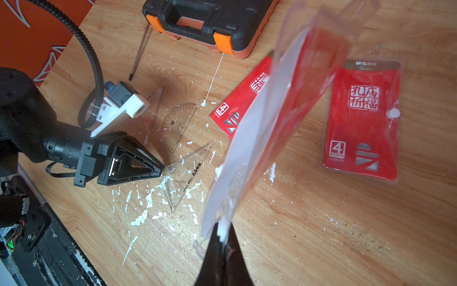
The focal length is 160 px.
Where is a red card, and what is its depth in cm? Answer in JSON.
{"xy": [362, 130], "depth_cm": 22.2}
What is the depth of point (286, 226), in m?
0.22
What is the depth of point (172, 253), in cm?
25.9
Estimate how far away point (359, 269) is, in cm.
19.1
